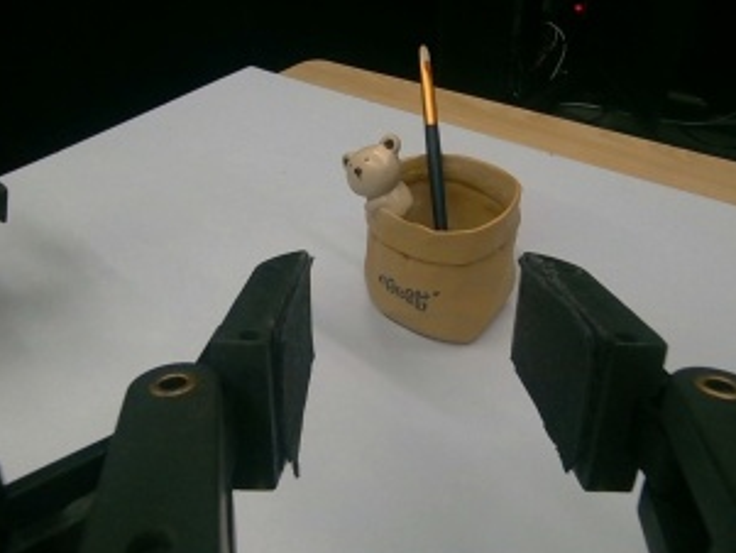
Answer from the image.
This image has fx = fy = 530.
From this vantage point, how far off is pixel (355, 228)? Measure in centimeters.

38.4 centimeters.

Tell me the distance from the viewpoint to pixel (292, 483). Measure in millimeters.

243 millimeters from the camera.

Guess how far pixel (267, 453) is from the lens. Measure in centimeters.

The camera is 7.8 centimeters from pixel (267, 453).

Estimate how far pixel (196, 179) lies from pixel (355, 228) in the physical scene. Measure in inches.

Approximately 6.5 inches.

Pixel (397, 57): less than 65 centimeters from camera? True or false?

False

